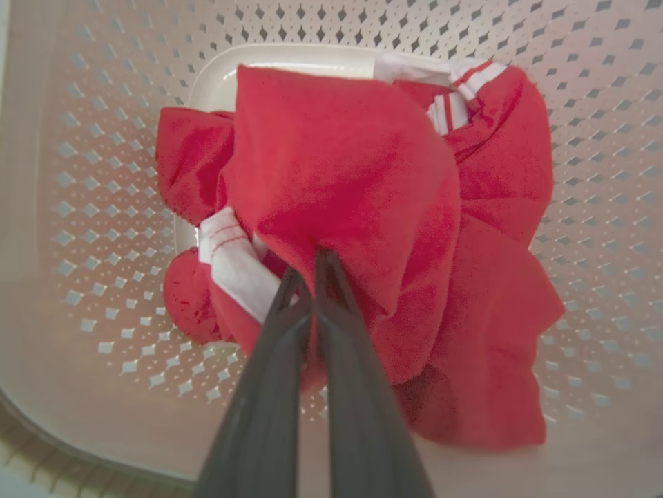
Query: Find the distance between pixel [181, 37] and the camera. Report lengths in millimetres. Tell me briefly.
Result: Along the camera's viewing axis, pixel [181, 37] is 187 mm out.
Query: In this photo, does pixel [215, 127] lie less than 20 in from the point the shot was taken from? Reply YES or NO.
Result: YES
